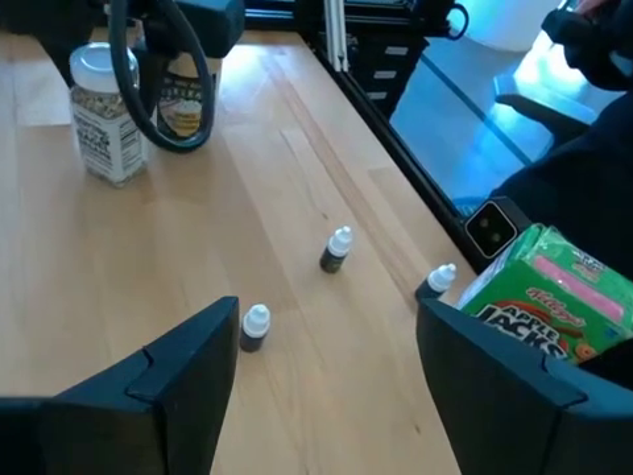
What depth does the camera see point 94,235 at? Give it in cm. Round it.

Roughly 33 cm from the viewpoint.

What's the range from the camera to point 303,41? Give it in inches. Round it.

Estimated at 25 in.

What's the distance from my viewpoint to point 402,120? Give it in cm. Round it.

It's roughly 217 cm from the lens.

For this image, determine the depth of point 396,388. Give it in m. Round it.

Roughly 0.32 m.

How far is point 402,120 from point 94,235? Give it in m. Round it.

Around 2.02 m.

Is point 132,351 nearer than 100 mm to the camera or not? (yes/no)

No.

